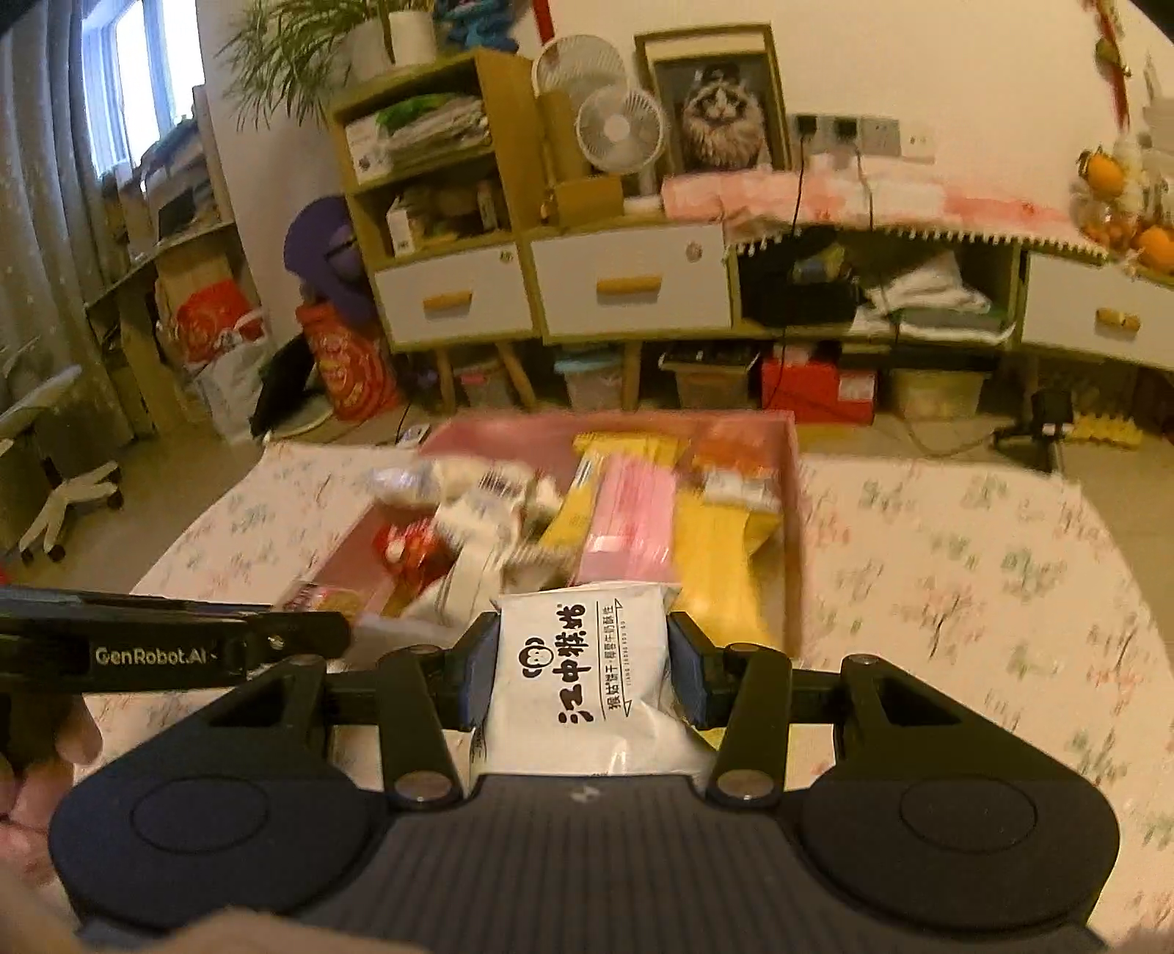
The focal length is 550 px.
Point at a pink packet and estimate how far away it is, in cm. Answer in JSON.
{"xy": [629, 538], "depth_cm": 21.9}
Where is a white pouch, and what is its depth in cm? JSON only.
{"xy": [585, 697], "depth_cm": 11.7}
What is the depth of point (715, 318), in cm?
94.7
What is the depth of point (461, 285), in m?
1.06
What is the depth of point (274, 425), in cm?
151.5
